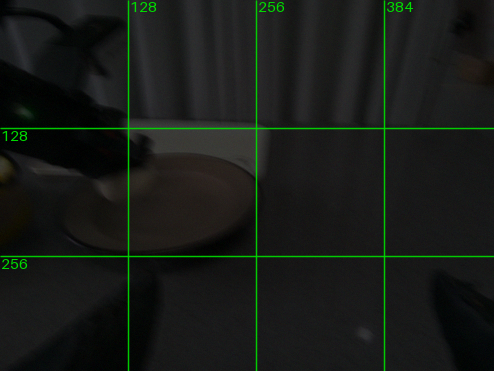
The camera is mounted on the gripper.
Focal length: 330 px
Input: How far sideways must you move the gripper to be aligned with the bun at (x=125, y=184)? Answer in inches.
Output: Just about 6.0 inches to the left.
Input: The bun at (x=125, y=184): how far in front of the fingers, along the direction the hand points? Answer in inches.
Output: 9.4 inches more.
